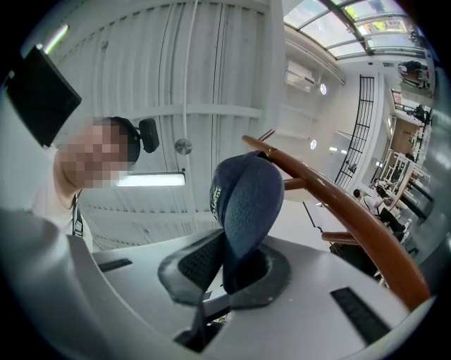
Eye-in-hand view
Please compute the straight-line distance between the spot at pixel (134, 229) and the spot at pixel (157, 236).
[1] 0.7 meters
[2] 0.4 meters
Answer:
[1]
Please report the distance between the lens and the spot at pixel (129, 188).
[1] 0.8 meters
[2] 2.4 meters
[3] 1.1 meters
[4] 1.7 meters
Answer:
[4]
More than 6 meters between the camera and the spot at pixel (157, 236)?
[1] Yes
[2] No
Answer:
[2]
I need to know which of the spot at pixel (194, 177) and the spot at pixel (134, 229) is farther from the camera.
[1] the spot at pixel (134, 229)
[2] the spot at pixel (194, 177)
Answer:
[1]
Depth reading at the spot at pixel (202, 188)?
[1] 0.9 meters
[2] 1.9 meters
Answer:
[2]
